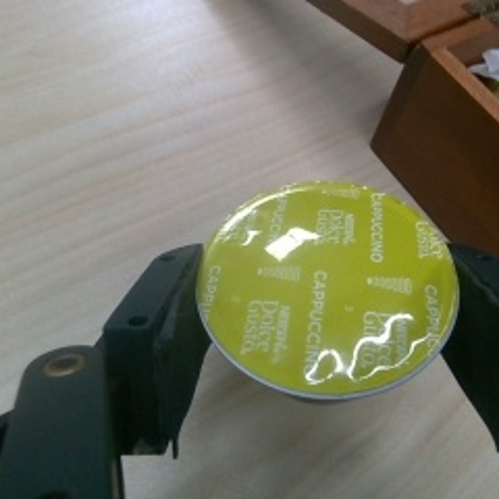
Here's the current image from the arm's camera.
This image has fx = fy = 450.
Query: Is a gripper opening of 3 in too small to fit around the yellow-green Dolce Gusto cappuccino capsule? (yes/no)
Result: no
Query: For the yellow-green Dolce Gusto cappuccino capsule to end up horizontally centred in the image, which way sideways does it need to move?
Result: left
